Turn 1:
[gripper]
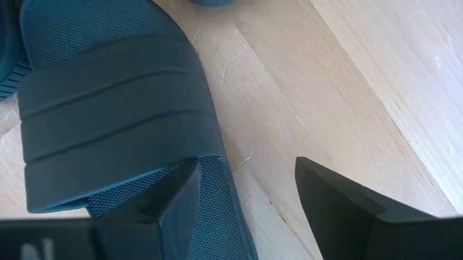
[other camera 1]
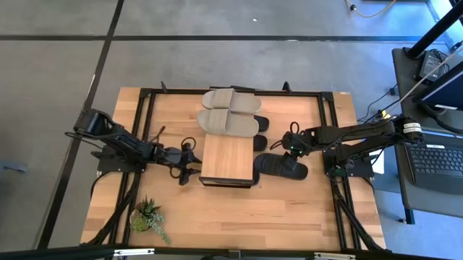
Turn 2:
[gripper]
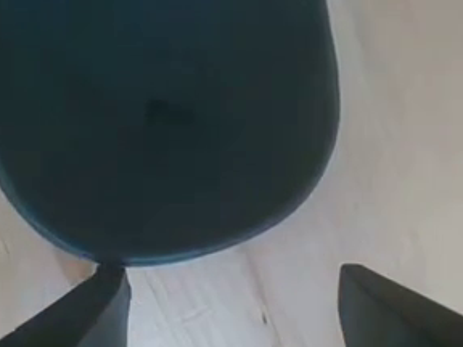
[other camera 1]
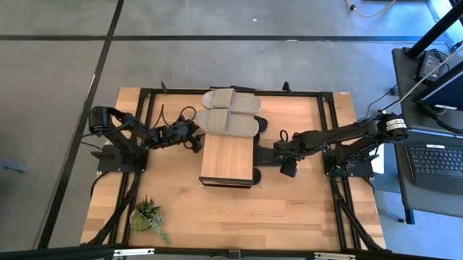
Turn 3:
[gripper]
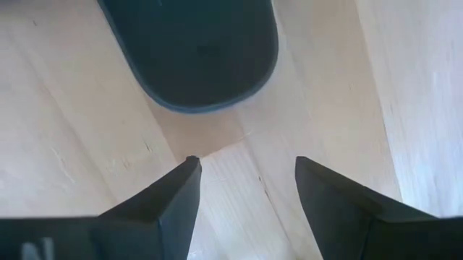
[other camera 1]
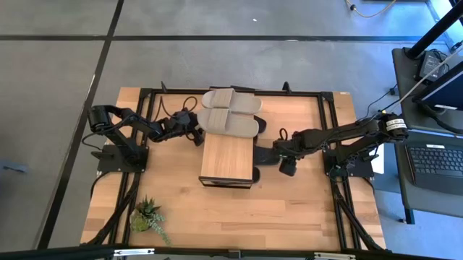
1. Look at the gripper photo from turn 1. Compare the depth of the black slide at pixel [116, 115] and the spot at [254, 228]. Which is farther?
The spot at [254, 228]
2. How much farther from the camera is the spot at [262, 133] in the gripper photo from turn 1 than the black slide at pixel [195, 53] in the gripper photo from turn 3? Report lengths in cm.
2.0 centimetres
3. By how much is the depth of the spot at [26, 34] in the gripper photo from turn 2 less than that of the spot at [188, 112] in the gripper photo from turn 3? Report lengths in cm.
2.9 centimetres
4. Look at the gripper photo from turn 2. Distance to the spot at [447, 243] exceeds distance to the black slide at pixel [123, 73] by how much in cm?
3.1 centimetres
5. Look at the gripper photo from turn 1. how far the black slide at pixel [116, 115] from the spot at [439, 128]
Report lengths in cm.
19.3 centimetres
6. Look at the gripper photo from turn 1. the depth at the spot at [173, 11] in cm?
15.6 centimetres
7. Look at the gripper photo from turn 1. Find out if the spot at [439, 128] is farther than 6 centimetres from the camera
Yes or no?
Yes
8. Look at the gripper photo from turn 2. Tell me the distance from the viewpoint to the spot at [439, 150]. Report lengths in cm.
14.7 centimetres
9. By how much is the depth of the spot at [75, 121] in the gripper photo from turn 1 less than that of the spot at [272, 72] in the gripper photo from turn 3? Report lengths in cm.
2.9 centimetres
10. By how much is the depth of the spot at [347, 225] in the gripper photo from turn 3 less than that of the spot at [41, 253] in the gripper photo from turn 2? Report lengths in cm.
6.7 centimetres
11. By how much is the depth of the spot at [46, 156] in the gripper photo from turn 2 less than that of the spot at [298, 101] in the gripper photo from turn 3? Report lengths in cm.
2.9 centimetres
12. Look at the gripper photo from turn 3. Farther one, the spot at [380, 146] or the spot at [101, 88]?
The spot at [380, 146]
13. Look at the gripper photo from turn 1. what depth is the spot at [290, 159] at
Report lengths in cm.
15.6 centimetres
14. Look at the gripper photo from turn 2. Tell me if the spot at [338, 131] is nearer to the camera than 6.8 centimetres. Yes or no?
No
